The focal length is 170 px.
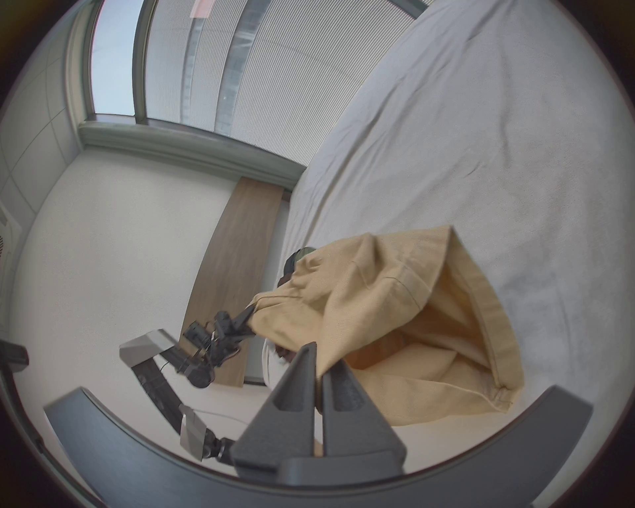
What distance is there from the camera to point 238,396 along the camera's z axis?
2.542ft

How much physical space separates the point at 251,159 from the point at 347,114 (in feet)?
2.551

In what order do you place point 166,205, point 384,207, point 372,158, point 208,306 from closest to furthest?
1. point 384,207
2. point 372,158
3. point 208,306
4. point 166,205

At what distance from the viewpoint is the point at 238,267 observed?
103.1 cm

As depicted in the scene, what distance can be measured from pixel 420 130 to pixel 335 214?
33.3cm

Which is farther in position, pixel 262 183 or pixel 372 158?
pixel 262 183

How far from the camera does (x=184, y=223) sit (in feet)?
3.387

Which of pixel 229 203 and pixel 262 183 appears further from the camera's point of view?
pixel 262 183

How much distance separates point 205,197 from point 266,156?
0.575 m

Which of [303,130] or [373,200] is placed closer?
[373,200]

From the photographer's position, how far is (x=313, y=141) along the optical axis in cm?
114.9

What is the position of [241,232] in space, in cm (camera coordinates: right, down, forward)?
(-53.0, -15.4, 113.3)

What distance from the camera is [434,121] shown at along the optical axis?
23.7 cm

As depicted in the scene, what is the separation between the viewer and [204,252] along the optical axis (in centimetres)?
102.7

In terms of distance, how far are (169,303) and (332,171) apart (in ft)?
3.800

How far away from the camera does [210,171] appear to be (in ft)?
4.077

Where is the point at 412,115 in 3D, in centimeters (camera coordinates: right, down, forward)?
(21.9, -31.8, 29.5)

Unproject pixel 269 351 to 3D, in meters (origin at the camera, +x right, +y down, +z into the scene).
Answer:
(-0.239, 0.481, 0.770)

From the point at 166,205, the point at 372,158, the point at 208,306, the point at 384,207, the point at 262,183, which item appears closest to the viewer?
the point at 384,207

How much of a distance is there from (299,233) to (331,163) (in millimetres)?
374

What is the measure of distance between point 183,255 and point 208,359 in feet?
2.962

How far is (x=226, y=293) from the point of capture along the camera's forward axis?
3.083 ft

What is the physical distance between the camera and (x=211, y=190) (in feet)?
4.032
